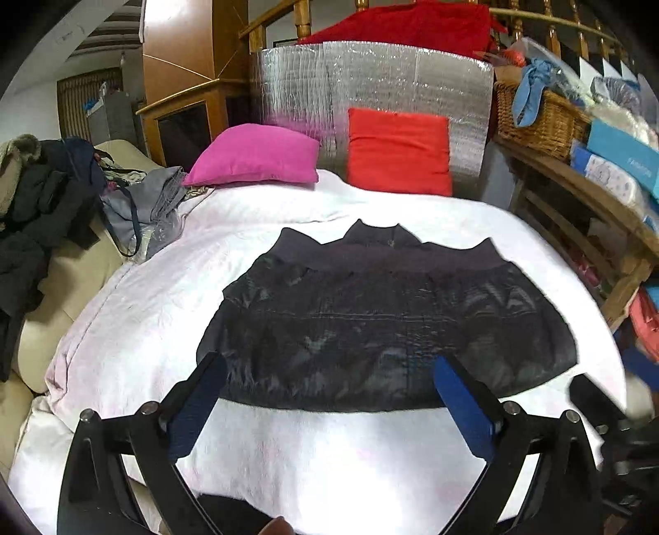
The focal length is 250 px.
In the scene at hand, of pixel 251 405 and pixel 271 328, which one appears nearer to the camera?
pixel 251 405

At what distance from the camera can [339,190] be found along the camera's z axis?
2.285ft

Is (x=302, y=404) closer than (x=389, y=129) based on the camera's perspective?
Yes

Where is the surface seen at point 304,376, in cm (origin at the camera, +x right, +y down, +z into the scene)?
(-2.6, 10.1, 25.6)

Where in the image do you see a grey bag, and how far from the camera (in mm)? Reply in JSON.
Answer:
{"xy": [144, 210], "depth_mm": 520}

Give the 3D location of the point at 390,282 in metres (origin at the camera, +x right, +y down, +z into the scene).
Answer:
(0.086, -0.001, 0.352)

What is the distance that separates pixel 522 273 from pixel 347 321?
35.6 centimetres

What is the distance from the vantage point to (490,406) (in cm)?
6.4

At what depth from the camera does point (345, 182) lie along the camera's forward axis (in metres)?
0.85

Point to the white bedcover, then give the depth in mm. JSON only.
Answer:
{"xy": [136, 313], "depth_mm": 389}

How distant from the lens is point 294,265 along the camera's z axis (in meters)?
0.40

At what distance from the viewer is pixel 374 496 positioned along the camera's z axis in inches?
7.15

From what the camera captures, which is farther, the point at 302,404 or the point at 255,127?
the point at 255,127

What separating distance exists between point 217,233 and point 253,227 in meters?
0.11

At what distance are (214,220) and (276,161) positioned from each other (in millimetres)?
244

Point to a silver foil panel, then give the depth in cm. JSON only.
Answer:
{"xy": [371, 78], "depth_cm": 74.2}

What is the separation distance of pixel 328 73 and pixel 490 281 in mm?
955

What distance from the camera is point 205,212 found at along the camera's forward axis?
25.70 inches

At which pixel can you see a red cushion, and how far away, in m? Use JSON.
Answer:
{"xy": [400, 150], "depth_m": 0.802}

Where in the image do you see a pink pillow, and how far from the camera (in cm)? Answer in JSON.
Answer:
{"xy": [255, 157], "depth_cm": 60.0}

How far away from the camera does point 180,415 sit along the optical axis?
0.06m

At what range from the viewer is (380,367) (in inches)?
10.04
